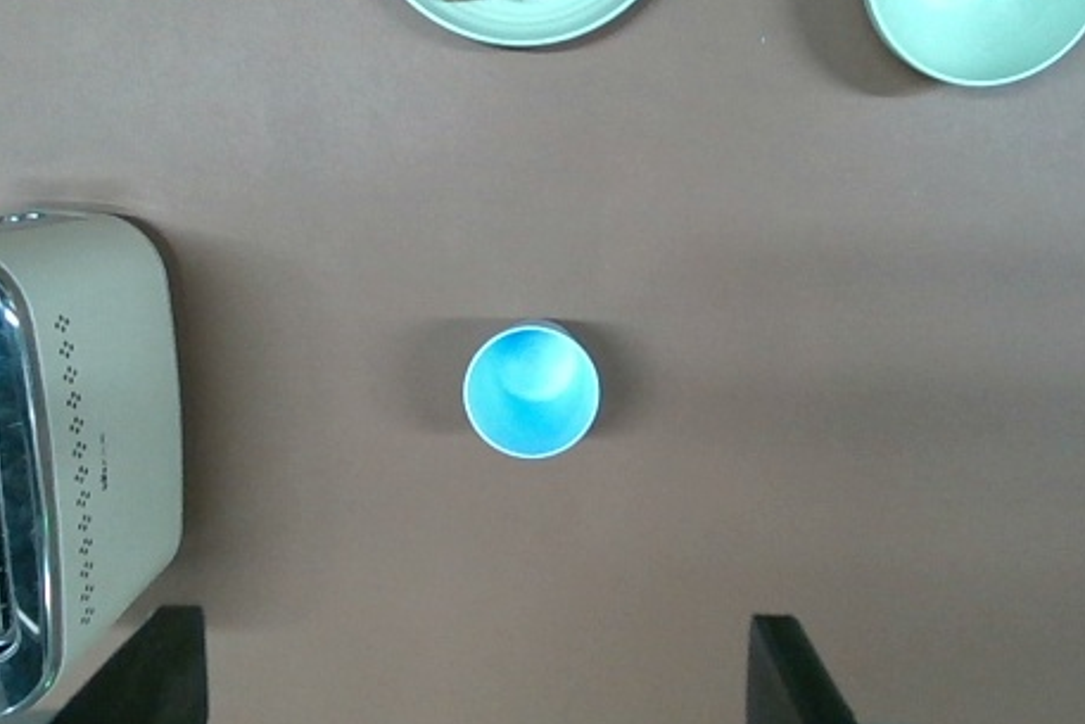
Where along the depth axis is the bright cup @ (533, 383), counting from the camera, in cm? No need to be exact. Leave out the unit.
59

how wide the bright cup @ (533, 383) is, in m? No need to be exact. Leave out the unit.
0.09

